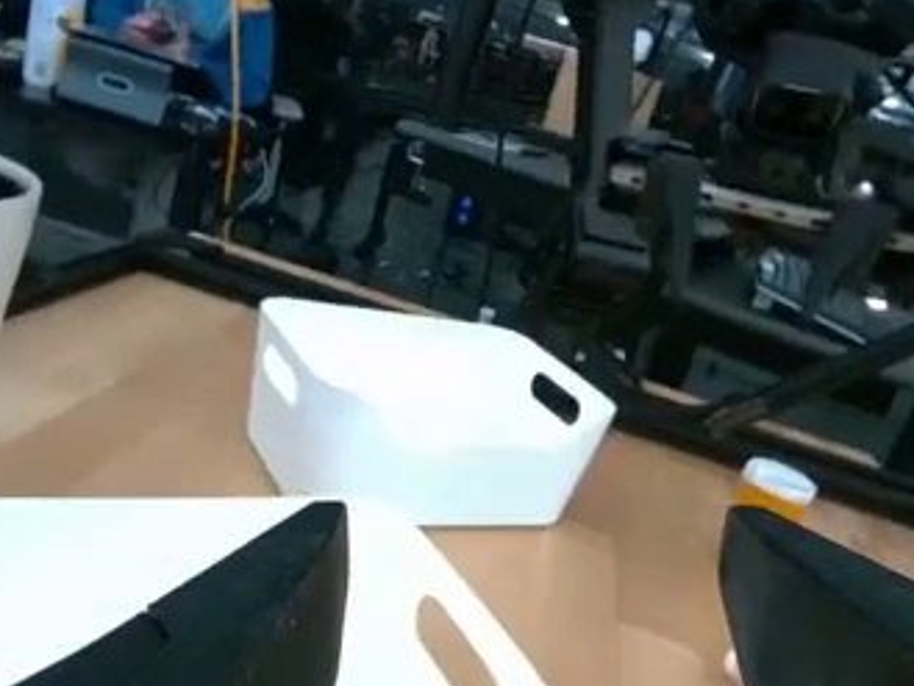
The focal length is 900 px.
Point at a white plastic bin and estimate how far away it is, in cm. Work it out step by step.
Pixel: (468, 454)
Endpoints: (252, 398), (599, 443)
Span in the image = √((599 - 252)² + (443 - 398)²) = 350 px
True span ≈ 20.5 cm
Distance from the camera = focal length · true span / span in the image = 900 · 20.5 / 350 = 52.7 cm
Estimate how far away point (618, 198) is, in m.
0.53
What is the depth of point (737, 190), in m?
0.50
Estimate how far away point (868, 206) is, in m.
0.47
